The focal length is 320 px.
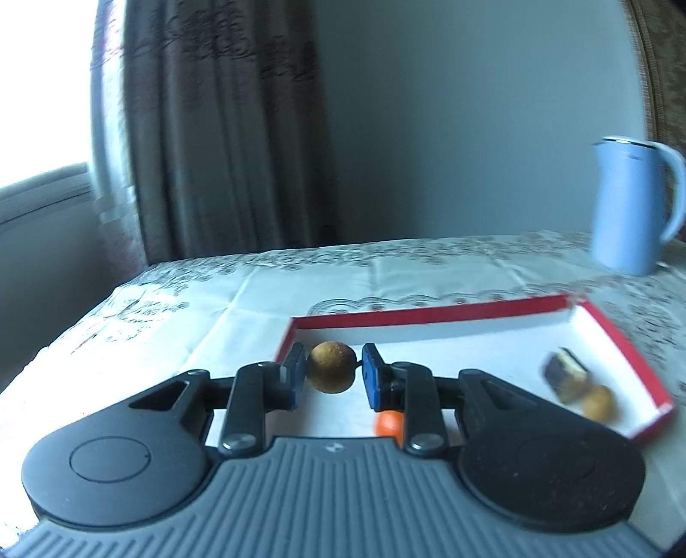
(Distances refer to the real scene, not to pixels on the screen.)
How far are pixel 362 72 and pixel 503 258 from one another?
0.966 m

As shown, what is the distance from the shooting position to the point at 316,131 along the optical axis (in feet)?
3.958

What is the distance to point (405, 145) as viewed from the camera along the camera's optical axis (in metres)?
1.108

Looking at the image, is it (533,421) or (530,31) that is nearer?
(533,421)

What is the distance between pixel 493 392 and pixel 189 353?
12.77 inches

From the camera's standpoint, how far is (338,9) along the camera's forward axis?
98.5 centimetres

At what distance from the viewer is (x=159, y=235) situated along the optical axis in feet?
2.212

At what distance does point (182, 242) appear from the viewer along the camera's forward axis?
717 mm

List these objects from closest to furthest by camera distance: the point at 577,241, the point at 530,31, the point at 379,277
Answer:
the point at 379,277 < the point at 577,241 < the point at 530,31

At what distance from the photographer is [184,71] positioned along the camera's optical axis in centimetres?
62.0

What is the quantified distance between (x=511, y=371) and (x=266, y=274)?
39.1 cm

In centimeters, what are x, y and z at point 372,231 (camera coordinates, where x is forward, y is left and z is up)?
(130.7, -16.1, 16.8)

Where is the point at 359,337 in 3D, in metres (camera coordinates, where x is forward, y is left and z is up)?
(0.313, -0.026, -0.064)

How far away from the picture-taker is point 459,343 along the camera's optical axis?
0.960 feet

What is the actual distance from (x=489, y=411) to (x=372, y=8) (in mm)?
1378

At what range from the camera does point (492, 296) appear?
376 millimetres

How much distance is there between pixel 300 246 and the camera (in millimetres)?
1225

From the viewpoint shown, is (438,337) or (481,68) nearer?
(438,337)

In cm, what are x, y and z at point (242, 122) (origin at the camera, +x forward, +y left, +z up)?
(83.5, 26.5, 43.6)

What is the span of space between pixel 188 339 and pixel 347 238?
1.075 meters

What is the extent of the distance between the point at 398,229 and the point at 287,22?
0.953 m

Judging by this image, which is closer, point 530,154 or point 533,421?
point 533,421

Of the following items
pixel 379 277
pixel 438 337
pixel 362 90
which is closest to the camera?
pixel 438 337
